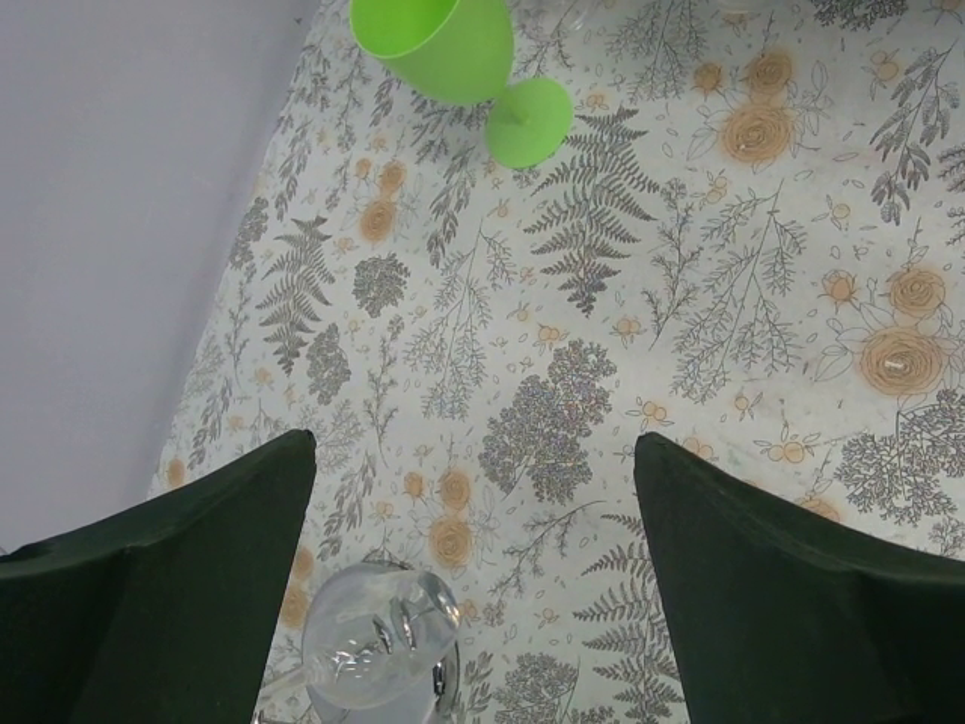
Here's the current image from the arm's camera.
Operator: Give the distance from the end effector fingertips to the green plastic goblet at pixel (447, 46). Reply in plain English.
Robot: Something like 10.4 inches.
